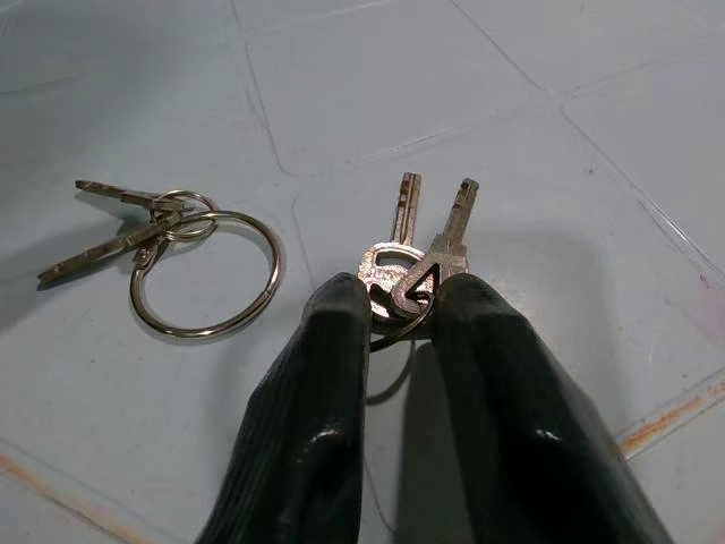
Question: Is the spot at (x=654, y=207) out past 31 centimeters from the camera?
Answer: No

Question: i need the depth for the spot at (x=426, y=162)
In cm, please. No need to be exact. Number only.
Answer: 15

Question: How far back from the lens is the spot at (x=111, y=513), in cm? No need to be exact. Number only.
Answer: 9

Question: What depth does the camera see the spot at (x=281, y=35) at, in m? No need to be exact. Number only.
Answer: 0.20

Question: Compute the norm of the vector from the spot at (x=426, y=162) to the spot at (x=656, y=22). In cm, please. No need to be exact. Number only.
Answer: 13

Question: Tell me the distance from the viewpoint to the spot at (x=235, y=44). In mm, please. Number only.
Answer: 193

